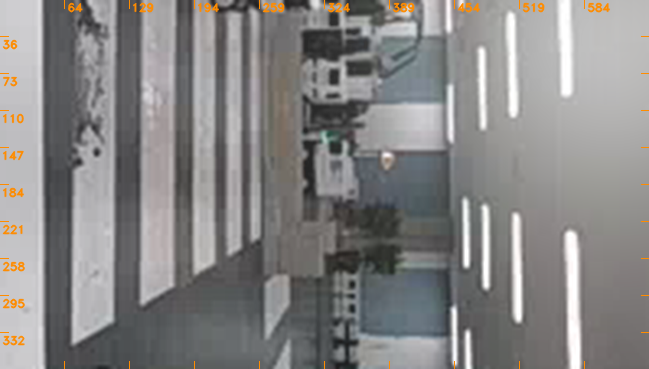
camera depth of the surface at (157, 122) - 3.36 m
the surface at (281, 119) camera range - 7.42 m
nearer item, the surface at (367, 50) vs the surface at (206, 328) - The surface at (206, 328)
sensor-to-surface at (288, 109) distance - 7.76 m
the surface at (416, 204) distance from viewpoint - 13.61 m
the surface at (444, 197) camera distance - 13.47 m
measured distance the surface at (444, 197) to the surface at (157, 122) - 10.55 m
